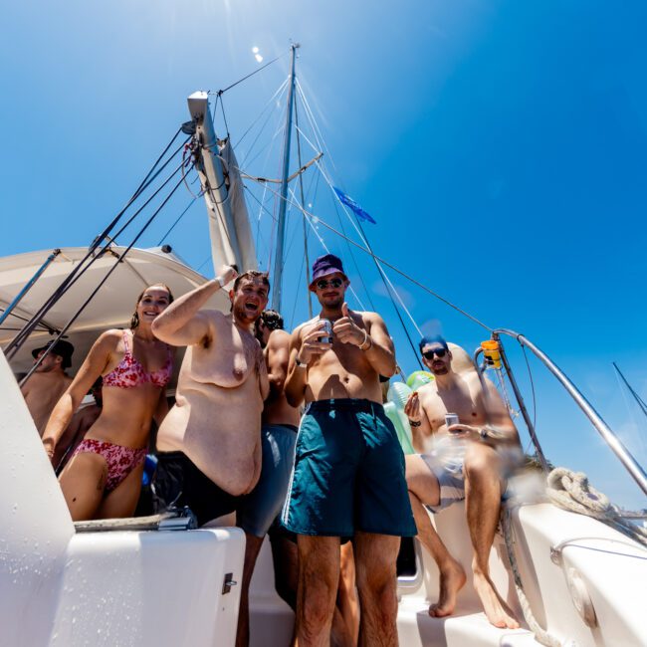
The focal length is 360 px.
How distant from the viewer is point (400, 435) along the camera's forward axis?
10.8ft

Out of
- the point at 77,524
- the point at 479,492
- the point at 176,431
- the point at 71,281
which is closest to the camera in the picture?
the point at 77,524

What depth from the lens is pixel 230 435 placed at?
1.42 meters

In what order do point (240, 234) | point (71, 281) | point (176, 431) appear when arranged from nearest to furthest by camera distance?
point (176, 431)
point (71, 281)
point (240, 234)

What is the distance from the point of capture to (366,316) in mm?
1998

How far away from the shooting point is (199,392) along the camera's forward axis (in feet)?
4.79

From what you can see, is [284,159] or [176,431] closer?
[176,431]

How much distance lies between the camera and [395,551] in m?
1.49

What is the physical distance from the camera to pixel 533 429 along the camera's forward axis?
2.52 m

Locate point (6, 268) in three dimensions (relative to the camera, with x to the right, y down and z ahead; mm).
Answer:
(-2333, -407, 2682)

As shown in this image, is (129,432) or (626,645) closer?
(626,645)

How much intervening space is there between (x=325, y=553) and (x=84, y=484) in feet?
3.48

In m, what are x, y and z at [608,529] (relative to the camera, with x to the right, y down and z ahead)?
(1.15, 0.83, 1.47)

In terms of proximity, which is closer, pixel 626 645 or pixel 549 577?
pixel 626 645

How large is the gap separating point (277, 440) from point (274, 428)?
0.26ft

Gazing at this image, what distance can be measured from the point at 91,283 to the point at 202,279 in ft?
3.44

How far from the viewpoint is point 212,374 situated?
58.1 inches

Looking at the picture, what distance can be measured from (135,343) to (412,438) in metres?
2.05

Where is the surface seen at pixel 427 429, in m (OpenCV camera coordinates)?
(0.79, 0.81, 2.78)

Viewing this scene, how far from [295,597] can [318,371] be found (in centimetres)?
121

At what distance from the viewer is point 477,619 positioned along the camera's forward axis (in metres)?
1.79

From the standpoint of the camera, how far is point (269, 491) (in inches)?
68.6

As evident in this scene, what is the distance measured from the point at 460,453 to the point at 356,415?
3.53 feet
